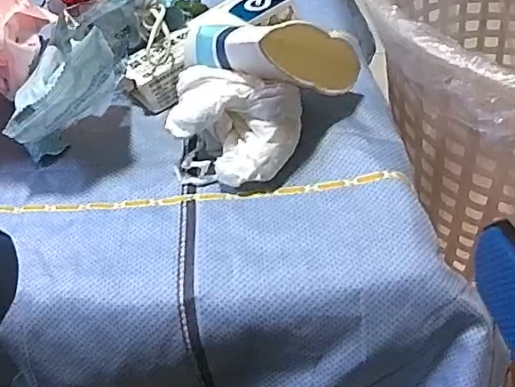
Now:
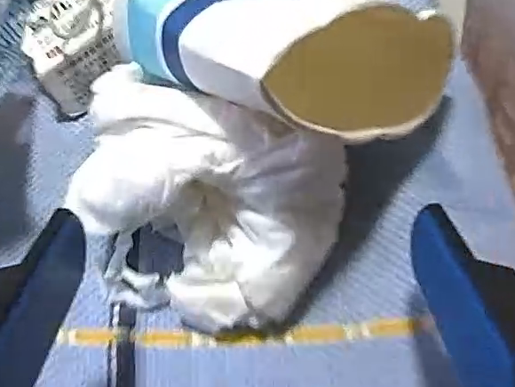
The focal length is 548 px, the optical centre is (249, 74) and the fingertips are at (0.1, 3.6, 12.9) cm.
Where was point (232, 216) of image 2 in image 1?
[246, 126]
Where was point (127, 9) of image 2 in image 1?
[195, 40]
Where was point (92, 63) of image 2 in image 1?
[168, 82]
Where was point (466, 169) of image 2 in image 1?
[370, 124]
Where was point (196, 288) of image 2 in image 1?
[229, 163]
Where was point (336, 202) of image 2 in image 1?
[297, 122]
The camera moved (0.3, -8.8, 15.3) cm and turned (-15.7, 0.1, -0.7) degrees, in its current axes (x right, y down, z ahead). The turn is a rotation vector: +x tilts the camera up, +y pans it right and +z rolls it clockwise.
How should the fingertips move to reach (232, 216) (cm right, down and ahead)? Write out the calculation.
Same point in image 1: (246, 126)
Lens distortion: small
With the camera's turn undone = (246, 126) rotated by (15.7, -0.1, 0.7) degrees = (245, -25)
Disparity in y = -25 − 216 = -241 px
Pixels from centre = -25 − 74 = -99 px
Depth = (focal length × move down − pixels from centre × move ahead) / disparity = (548 × (-8.8) − (-99) × 15.3) / (-241) = (-4822.4 − (-1514.7)) / (-241) = -3307.7 / (-241) = 13.7 cm
Right of the camera = (x − centre x) × depth / focal length = (232 − 249) × 13.7 / 548 = -0.4 cm
Down from the camera = (y − centre y) × depth / focal length = (216 − 74) × 13.7 / 548 = 3.5 cm
From the fingertips = (right, down, depth) − fingertips = (-0.4, 3.5, 13.7) − (0.1, 3.6, 12.9) = (-0.5, -0.1, 0.8) cm
Between the fingers? maybe
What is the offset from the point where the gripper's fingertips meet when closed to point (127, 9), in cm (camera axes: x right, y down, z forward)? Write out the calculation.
Same point in image 1: (195, 40)
Lens distortion: small
With the camera's turn undone = (195, 40) rotated by (15.7, -0.1, 0.7) degrees = (192, -118)
Disparity in y = -118 − 9 = -127 px
Pixels from centre = -118 − 74 = -192 px
Depth = (focal length × move down − pixels from centre × move ahead) / disparity = (548 × (-8.8) − (-192) × 15.3) / (-127) = (-4822.4 − (-2937.6)) / (-127) = -1884.8 / (-127) = 14.8 cm
Right of the camera = (x − centre x) × depth / focal length = (127 − 249) × 14.8 / 548 = -3.3 cm
Down from the camera = (y − centre y) × depth / focal length = (9 − 74) × 14.8 / 548 = -1.8 cm
From the fingertips = (right, down, depth) − fingertips = (-3.3, -1.8, 14.8) − (0.1, 3.6, 12.9) = (-3.4, -5.4, 1.9) cm
Between the fingers? no
